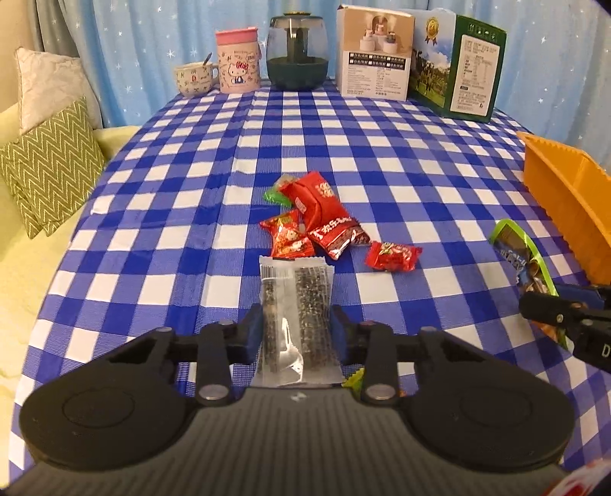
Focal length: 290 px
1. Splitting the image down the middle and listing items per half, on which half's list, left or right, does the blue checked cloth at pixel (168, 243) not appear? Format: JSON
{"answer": "right"}
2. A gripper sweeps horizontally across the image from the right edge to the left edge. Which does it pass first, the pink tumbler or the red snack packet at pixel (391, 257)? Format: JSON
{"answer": "the red snack packet"}
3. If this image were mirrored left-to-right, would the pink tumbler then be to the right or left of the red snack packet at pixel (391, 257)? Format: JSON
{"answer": "right"}
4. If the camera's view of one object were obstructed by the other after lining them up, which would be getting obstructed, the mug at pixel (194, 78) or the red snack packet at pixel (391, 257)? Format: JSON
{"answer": "the mug"}
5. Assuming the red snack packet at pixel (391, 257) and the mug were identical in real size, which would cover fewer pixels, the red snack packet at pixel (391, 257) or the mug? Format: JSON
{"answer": "the mug"}
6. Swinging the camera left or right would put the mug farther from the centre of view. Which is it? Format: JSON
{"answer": "right"}
